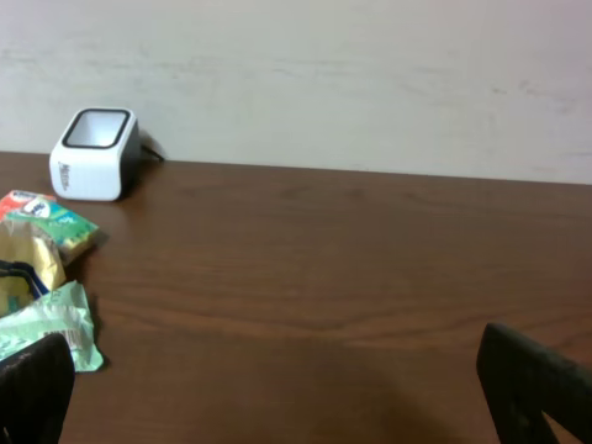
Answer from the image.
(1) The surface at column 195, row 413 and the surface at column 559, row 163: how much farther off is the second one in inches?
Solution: Around 13 in, I think.
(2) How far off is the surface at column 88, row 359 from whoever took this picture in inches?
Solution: Maybe 11 in.
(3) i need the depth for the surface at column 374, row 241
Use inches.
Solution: The surface at column 374, row 241 sits about 18 in away.
